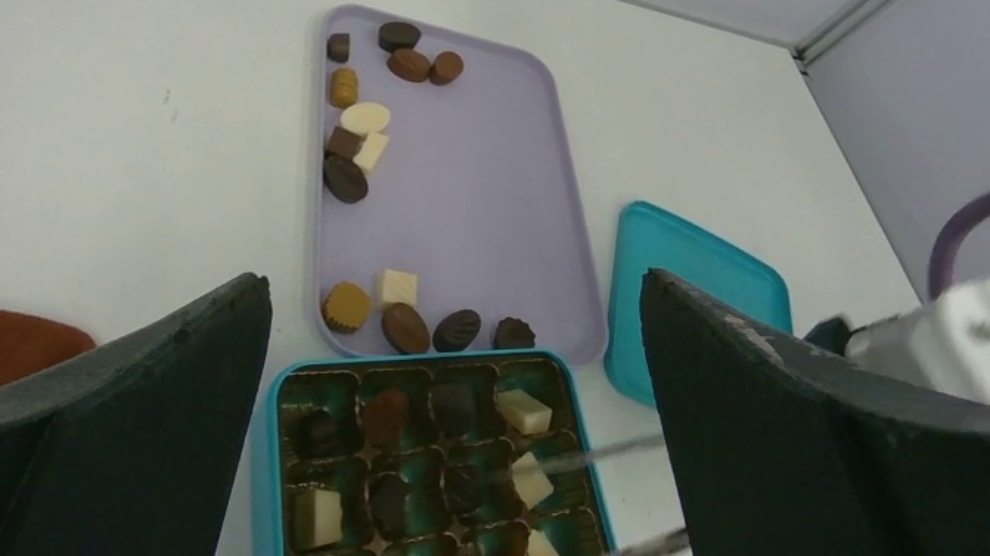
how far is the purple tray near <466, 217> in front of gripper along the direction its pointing About 0.220 m, forward only.
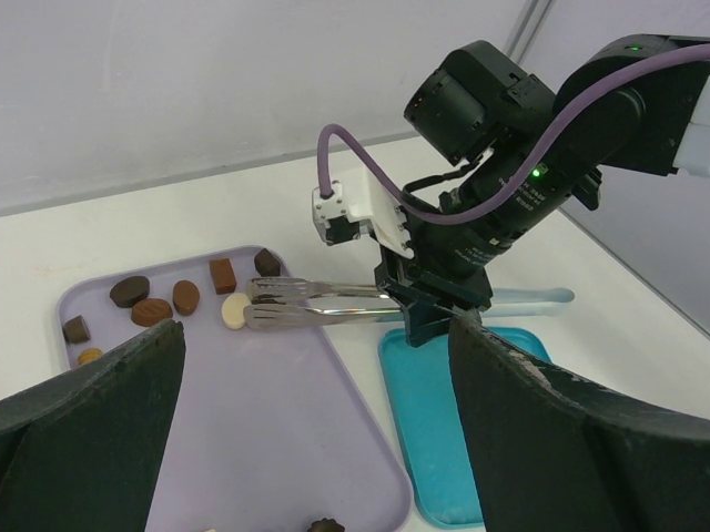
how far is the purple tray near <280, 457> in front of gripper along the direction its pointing About 0.045 m, forward only.
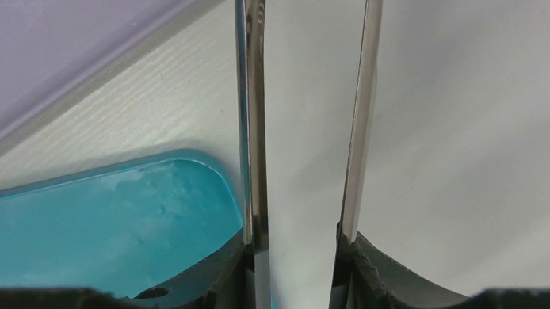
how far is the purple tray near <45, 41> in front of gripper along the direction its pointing About 0.054 m, forward only.
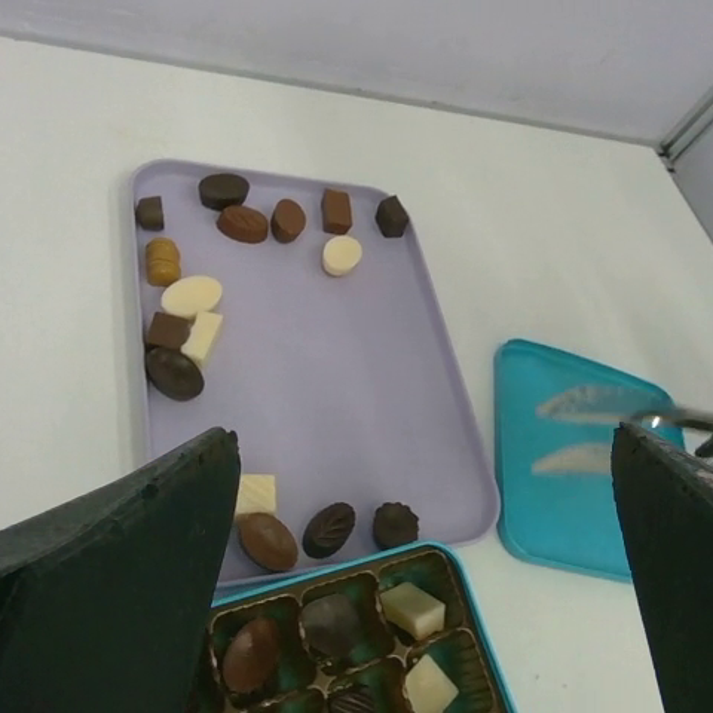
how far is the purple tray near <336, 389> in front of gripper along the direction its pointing About 0.181 m, forward only.
